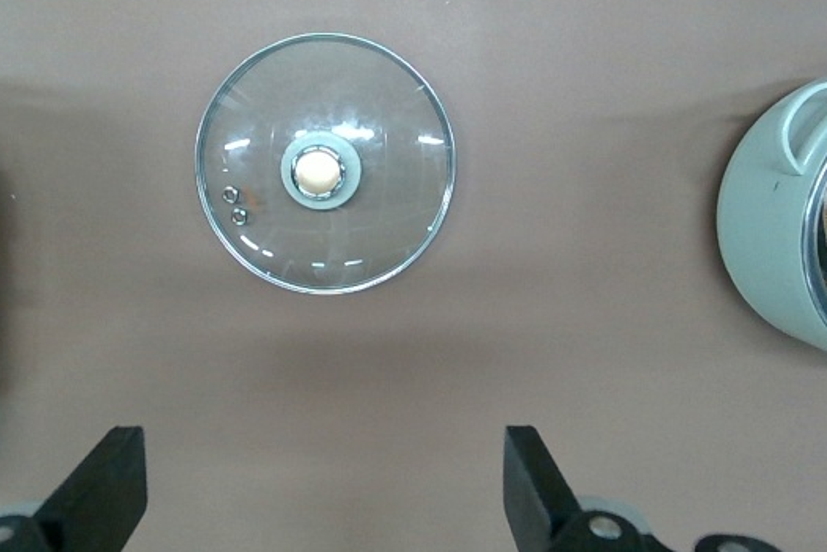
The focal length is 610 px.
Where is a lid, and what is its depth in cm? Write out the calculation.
Position in the image: (326, 140)
Endpoints: (325, 33), (325, 293)
Size in the image = 293 - 33 = 260 px
Physical size ≈ 23.9 cm
Depth = focal length · physical size / size in the image = 610 · 23.9 / 260 = 56.1 cm
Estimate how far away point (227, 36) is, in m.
0.554
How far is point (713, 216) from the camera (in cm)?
56.4
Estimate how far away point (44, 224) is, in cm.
57.7
